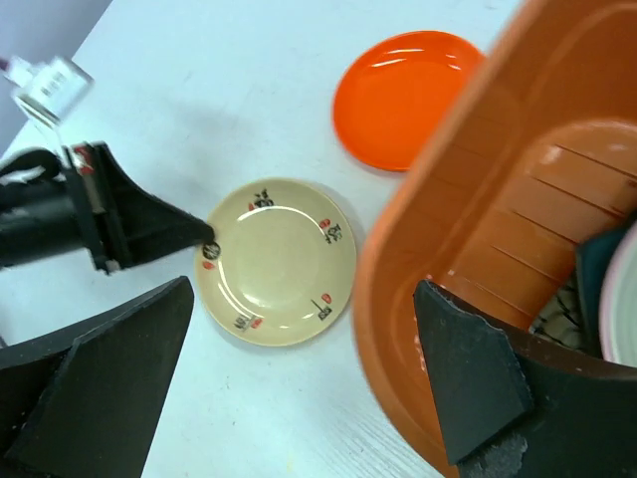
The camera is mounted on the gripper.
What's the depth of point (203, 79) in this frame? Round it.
50 cm

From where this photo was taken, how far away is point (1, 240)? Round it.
27 cm

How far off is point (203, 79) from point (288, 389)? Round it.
39 cm

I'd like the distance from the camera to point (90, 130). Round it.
55 cm

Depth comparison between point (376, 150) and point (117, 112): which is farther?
point (117, 112)

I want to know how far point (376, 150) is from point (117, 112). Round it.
39 cm

